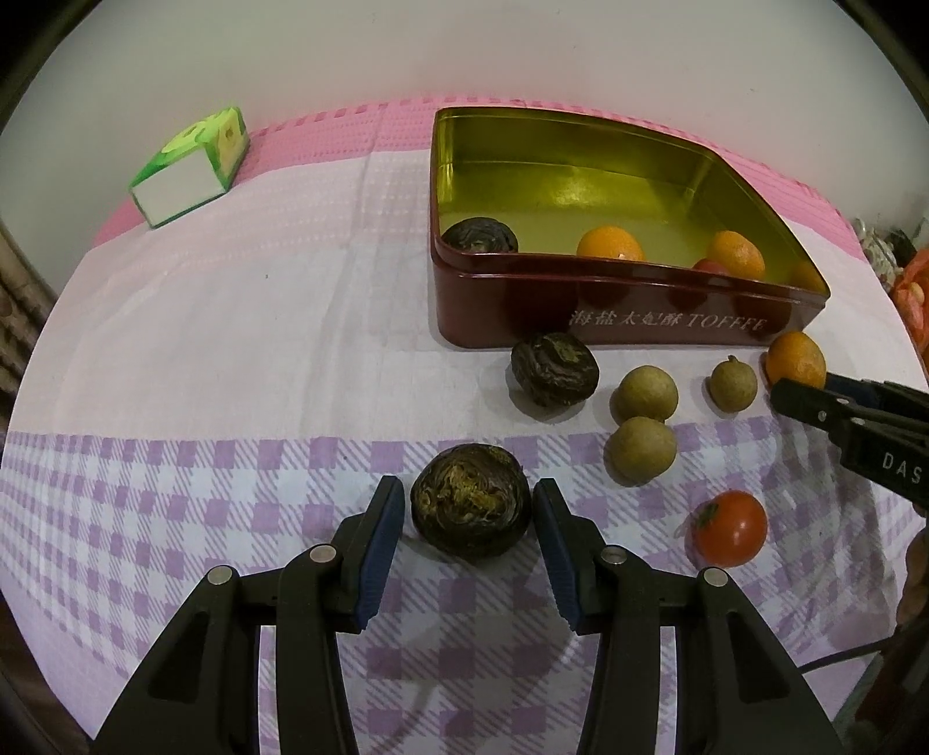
Question: In this photo, which edge of the dark wrinkled fruit at (469, 499) faces toward the orange at (730, 247): right or left?
a) left b) right
Answer: b

Question: To correct an aim that landed on the orange at (730, 247) when the dark wrinkled fruit at (469, 499) was the target, which way in the image should it move, right or left?
a) right b) left
Answer: b

Question: A horizontal line sweeps up the photo from the bottom edge. Which of the orange at (730, 247) or the dark wrinkled fruit at (469, 499) does it touch first?
a) the dark wrinkled fruit b) the orange
Answer: a

